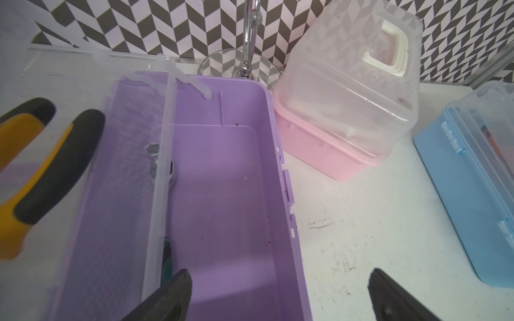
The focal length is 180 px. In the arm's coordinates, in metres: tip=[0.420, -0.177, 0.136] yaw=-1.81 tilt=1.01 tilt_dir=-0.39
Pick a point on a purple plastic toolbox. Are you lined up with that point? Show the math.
Purple plastic toolbox: at (233, 232)
Spot straight below the gripper: (243, 274)
Offset right in the image ~ -0.015 m
Offset up in the image ~ 0.041 m
Image right, in the arm's axes = (cos(yaw), sin(yaw)) = (cos(-1.81), sin(-1.81)) = (-0.237, -0.972)
Image up, in the arm's axes = (-sin(yaw), cos(yaw)) = (0.972, -0.237)
Move = offset right * image right + offset up * image up = -0.015 * (-0.237, -0.972) + 0.041 * (0.972, -0.237) = (0.043, 0.005) m
Goal = tip + move = (0.420, -0.177) + (0.043, 0.005) = (0.463, -0.172) m
Length of the move = sqrt(0.043**2 + 0.005**2) = 0.043 m
Lined up (within 0.02 m)? 0.043 >= 0.02, so no
